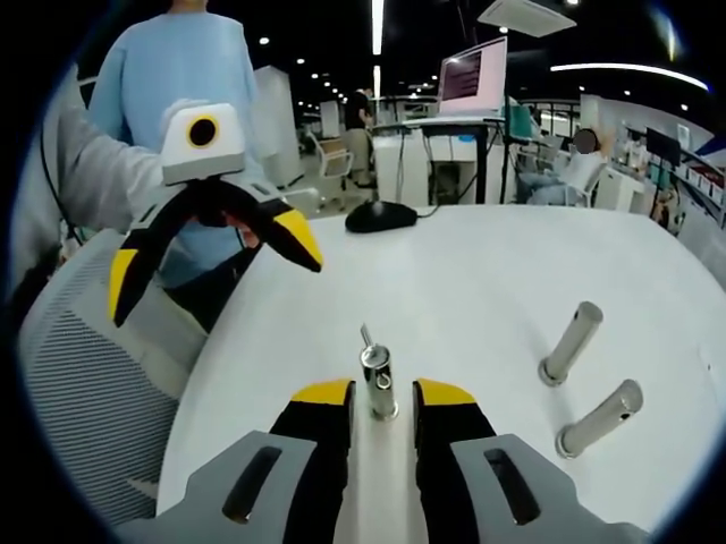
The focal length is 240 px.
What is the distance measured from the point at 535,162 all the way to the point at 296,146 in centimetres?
423.3

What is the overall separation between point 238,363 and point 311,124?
215.70 inches

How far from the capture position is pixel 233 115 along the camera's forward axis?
13.1 cm

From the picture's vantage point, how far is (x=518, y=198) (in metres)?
1.76

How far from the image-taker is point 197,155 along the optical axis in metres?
0.13

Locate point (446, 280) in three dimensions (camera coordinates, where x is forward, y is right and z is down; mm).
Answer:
(241, 73, 5)

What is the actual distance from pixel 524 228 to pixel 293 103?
5565mm

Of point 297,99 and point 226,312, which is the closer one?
point 226,312

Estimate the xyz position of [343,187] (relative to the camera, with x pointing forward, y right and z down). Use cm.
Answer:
(273.3, -39.7, -106.2)

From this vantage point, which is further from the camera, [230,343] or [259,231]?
[230,343]

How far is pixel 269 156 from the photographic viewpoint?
3346 millimetres

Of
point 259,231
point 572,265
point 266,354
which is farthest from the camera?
point 572,265

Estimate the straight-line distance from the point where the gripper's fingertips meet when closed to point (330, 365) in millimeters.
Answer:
57

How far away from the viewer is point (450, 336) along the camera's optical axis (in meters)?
0.18

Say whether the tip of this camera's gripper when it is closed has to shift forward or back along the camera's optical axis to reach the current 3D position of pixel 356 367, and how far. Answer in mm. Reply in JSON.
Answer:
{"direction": "forward", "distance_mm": 40}

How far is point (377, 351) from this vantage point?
101mm

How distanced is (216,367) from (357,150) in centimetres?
328.8

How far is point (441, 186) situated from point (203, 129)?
7.864 ft

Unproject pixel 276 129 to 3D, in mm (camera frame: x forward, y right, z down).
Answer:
(3391, -1761, -2575)

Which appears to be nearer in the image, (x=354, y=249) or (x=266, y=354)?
(x=266, y=354)

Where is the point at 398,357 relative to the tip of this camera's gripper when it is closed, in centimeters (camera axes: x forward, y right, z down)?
(4.5, 1.3, -0.1)

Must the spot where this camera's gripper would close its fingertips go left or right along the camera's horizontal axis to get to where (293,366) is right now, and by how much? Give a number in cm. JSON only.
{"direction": "left", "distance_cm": 6.8}

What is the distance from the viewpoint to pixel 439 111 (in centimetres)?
63.6

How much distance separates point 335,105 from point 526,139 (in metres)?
4.54

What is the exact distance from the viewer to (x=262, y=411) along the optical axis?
0.440ft

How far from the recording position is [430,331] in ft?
0.62

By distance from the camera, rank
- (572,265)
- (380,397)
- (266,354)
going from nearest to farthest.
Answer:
1. (380,397)
2. (266,354)
3. (572,265)
